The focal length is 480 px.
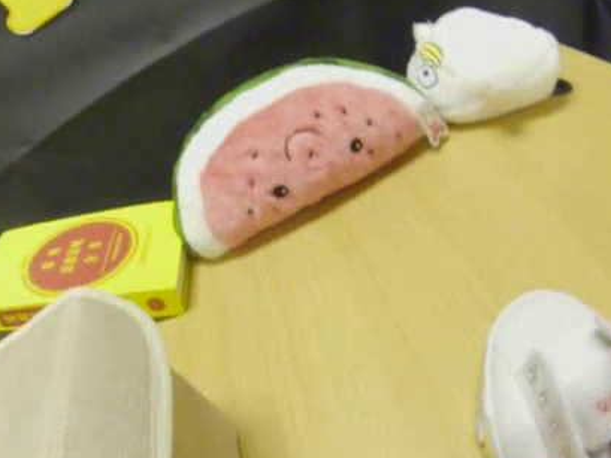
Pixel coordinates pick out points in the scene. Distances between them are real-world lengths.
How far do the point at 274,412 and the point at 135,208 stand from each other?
0.362 meters

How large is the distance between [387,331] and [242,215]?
0.677ft

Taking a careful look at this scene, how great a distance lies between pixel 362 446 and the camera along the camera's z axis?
0.901ft

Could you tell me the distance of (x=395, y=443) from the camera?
0.268m

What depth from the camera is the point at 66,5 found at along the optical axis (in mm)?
611

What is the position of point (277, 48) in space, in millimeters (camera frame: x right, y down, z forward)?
(-15, -332, 723)

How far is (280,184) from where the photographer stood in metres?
0.476

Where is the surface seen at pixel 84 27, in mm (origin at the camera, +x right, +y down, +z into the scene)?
(-289, -381, 636)

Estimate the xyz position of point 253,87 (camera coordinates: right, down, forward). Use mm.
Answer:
(-41, -171, 486)

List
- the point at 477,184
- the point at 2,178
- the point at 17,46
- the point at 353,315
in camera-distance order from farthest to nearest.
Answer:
the point at 2,178 > the point at 17,46 > the point at 477,184 > the point at 353,315

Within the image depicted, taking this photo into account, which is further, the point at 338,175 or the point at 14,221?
the point at 14,221

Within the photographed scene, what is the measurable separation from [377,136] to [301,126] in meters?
0.080

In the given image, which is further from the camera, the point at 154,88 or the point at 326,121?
the point at 154,88

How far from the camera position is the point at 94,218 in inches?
22.04

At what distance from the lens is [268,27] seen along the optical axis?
70.4 cm

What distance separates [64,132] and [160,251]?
0.365 metres

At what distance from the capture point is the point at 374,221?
1.568 feet

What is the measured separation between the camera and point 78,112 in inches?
27.16

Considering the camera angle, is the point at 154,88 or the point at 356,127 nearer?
the point at 356,127

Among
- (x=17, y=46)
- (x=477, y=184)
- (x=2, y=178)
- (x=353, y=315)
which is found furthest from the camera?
(x=2, y=178)

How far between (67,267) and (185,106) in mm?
380

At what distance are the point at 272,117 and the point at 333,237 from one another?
0.146 metres

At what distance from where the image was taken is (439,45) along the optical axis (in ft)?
1.633
